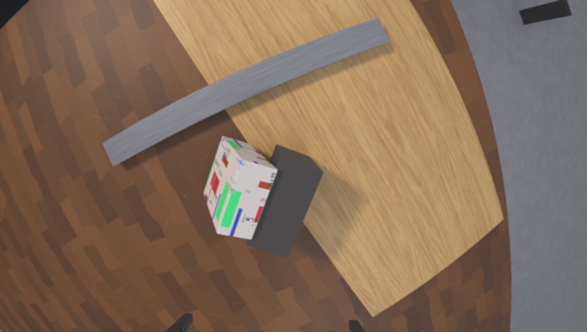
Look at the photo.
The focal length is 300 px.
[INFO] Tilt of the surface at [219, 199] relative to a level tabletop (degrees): 71
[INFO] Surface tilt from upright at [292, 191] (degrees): 90
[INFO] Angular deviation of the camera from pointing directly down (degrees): 13
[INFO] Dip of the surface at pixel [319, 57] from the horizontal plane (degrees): 0
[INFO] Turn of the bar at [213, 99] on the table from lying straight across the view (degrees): 23
